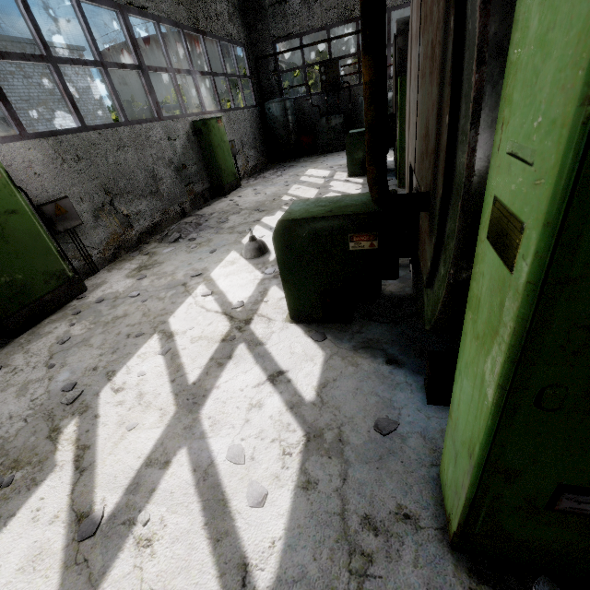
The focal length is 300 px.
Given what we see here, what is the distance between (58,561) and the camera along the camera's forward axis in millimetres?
1983

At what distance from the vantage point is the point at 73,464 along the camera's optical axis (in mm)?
2588

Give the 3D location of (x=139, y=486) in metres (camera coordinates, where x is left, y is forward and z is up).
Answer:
(1.22, 2.32, -1.50)

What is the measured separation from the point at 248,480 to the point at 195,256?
16.1 feet

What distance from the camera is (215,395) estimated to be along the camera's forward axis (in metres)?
2.97

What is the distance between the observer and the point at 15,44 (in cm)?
2491

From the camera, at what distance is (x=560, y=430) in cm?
97

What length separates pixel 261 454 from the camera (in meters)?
2.37

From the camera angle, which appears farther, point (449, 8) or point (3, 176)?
point (3, 176)

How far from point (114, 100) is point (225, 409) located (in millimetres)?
8009

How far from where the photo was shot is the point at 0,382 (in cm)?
376

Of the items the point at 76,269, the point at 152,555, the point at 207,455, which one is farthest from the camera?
the point at 76,269

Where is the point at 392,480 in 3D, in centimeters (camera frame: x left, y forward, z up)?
(-67, 204, -129)

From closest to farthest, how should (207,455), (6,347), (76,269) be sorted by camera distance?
(207,455) < (6,347) < (76,269)

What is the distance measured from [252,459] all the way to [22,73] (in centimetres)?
3851

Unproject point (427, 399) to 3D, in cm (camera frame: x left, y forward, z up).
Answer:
(-111, 248, -88)

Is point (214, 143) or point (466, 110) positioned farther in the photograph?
point (214, 143)

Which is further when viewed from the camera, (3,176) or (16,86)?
(16,86)

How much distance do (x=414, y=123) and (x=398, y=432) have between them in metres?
2.80

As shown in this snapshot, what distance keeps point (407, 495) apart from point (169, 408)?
2224 millimetres

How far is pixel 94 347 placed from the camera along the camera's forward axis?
4059mm

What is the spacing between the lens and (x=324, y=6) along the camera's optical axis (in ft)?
42.5

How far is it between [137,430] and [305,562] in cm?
186
